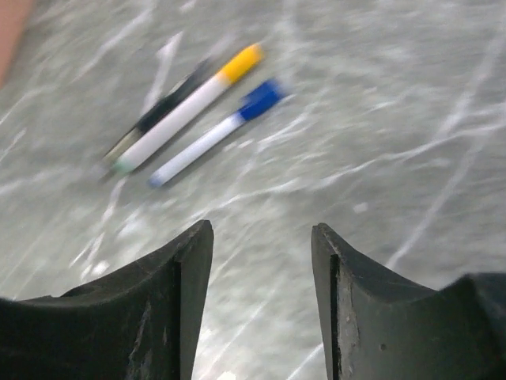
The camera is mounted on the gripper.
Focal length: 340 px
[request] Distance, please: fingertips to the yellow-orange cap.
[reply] 13.6 cm
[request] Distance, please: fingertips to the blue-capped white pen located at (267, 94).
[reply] 10.6 cm
